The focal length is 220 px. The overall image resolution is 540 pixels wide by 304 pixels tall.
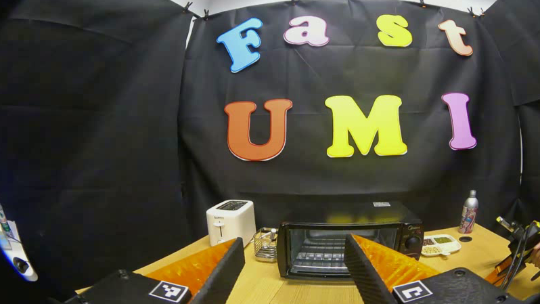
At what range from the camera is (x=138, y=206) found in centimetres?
80.2

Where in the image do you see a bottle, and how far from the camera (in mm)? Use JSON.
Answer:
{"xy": [468, 212], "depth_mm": 452}

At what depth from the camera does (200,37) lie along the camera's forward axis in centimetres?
103.5

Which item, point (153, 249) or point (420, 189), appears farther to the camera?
point (153, 249)

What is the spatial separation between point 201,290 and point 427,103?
964 millimetres

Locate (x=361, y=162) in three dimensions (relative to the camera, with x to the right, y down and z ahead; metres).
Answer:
(0.344, 0.046, 0.767)

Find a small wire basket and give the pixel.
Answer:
(266,244)

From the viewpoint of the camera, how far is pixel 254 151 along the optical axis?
0.903 metres

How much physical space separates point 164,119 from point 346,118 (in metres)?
0.829

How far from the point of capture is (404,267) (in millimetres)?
82

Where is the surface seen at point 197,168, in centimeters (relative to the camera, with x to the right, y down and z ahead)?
(-35.6, 9.4, 100.9)

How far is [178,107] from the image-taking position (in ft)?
3.353

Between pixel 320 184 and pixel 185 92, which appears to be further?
pixel 185 92

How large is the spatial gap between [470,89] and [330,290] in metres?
1.050

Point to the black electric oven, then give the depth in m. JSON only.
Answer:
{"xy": [325, 246], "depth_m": 0.538}

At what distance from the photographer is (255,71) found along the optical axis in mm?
931

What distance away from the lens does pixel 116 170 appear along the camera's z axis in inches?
29.25

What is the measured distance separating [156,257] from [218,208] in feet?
1.802

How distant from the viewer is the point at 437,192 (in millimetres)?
656

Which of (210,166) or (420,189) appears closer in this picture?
(420,189)

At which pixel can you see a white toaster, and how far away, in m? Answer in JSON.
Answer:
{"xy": [230, 221], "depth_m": 0.605}
